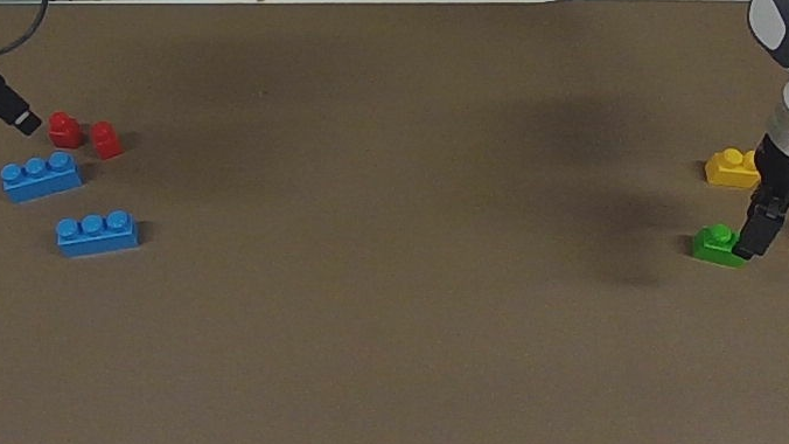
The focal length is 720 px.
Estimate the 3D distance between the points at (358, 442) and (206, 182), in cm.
41.2
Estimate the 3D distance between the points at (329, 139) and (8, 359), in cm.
51.0
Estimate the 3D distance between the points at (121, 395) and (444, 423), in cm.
38.4
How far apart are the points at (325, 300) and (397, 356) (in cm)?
11.7
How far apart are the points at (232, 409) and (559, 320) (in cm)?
42.2
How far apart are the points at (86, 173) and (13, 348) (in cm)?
25.8
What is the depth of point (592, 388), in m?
0.867
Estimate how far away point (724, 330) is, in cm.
91.0
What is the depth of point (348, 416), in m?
0.843
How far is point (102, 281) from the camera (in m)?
0.938
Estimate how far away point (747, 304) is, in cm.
93.1
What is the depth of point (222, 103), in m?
1.110
